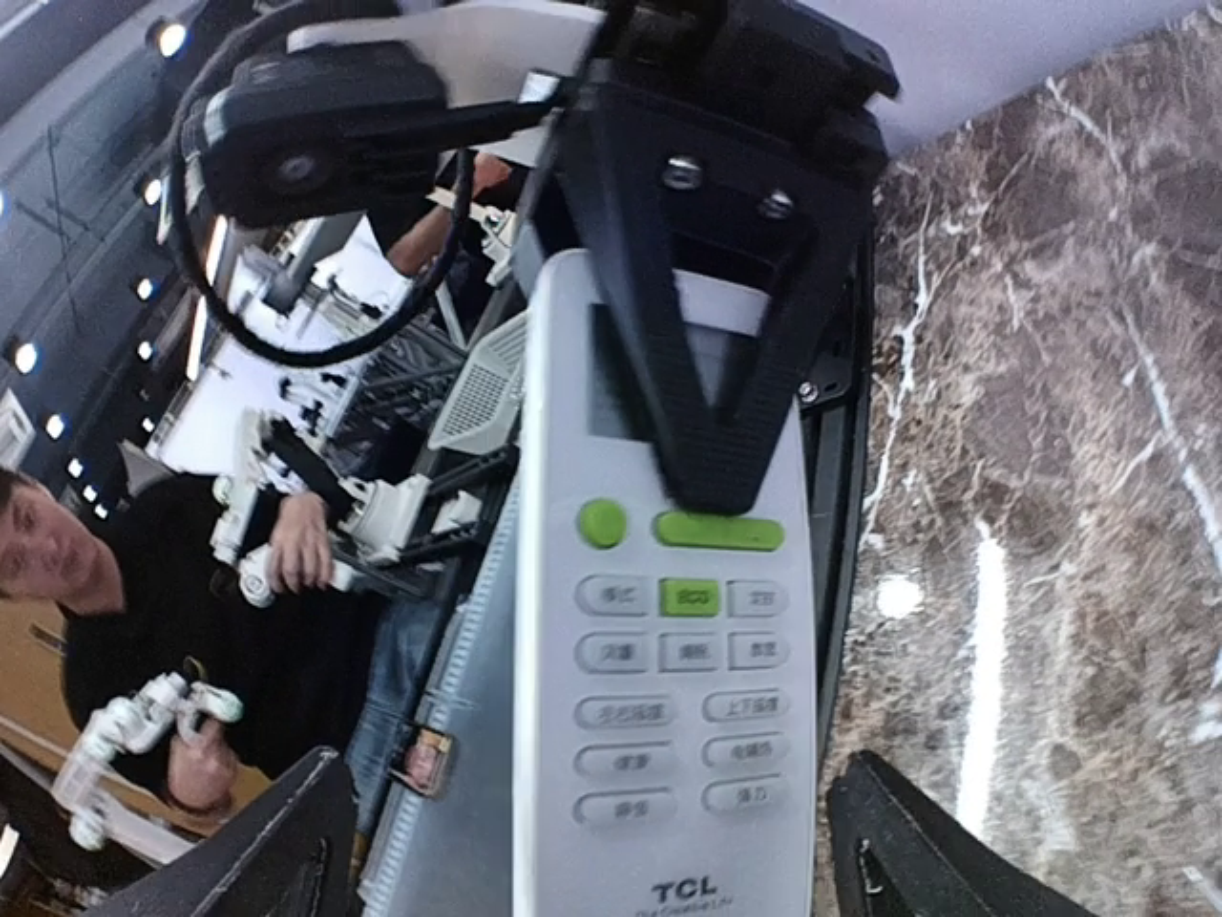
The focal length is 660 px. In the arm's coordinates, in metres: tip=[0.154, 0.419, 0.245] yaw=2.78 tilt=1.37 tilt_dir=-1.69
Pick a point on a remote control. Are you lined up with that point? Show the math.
Remote control: at (663, 682)
Where the gripper would land if it went straight down: (595, 793)
Gap right in the picture ≈ 0.010 m
Gap up in the picture ≈ 0.018 m
Picture right, in the arm's axes = (cos(yaw), sin(yaw)) = (cos(2.78), sin(2.78)) = (-0.935, 0.354)
Picture up, in the arm's axes = (-sin(yaw), cos(yaw)) = (-0.354, -0.935)
Move = gap right × picture right + gap up × picture up = 0.010 × (-0.935, 0.354) + 0.018 × (-0.354, -0.935) = (-0.016, -0.013) m
Target = tip + move = (0.154, 0.419) + (-0.016, -0.013) = (0.138, 0.406) m
Length of the move = √((-0.016)² + (-0.013)²) = 0.021 m
Lined up (within 0.02 m)? 0.021 ≥ 0.02, so no
